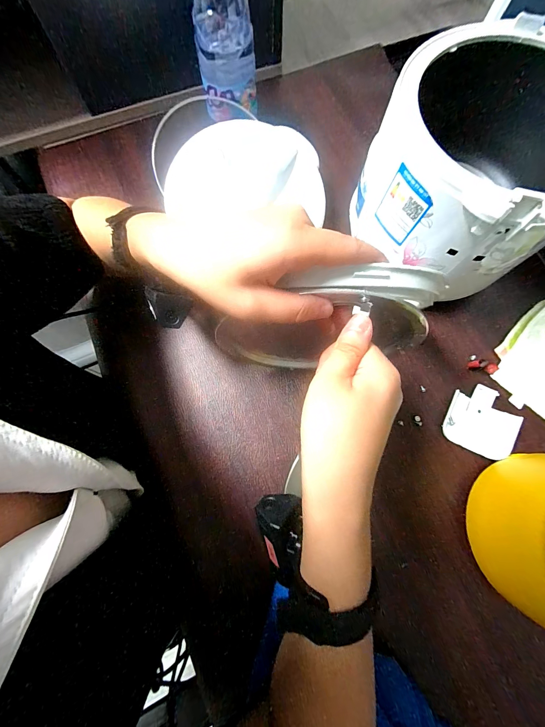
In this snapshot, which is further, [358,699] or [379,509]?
[379,509]

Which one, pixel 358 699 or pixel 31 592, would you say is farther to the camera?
pixel 358 699

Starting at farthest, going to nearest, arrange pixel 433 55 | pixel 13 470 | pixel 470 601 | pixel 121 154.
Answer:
pixel 121 154 → pixel 470 601 → pixel 433 55 → pixel 13 470

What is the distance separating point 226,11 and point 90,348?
47.1cm

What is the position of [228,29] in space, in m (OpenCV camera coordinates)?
(-0.052, -0.392, 0.349)

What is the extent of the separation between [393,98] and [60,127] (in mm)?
469

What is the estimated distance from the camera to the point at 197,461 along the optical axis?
34.6 cm

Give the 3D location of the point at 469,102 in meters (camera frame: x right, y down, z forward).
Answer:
(0.217, -0.288, 0.328)

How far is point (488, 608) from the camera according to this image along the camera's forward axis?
0.306 metres

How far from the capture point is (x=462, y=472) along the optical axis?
0.340 m

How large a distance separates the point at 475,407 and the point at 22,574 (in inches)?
16.88

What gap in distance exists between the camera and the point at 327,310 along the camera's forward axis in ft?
0.651

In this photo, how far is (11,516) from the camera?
0.160 m

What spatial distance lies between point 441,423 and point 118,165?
0.638 meters

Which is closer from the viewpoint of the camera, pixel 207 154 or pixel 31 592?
pixel 31 592

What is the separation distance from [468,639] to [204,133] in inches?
24.95

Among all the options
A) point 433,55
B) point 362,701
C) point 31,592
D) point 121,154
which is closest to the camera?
point 31,592

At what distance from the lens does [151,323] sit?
376 millimetres

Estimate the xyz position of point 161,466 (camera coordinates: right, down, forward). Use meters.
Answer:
(-0.130, 0.121, 0.350)

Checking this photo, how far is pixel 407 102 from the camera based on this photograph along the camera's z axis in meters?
0.261

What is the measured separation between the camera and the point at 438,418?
359mm

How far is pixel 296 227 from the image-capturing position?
0.159 metres

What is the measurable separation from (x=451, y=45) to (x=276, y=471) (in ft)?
1.473
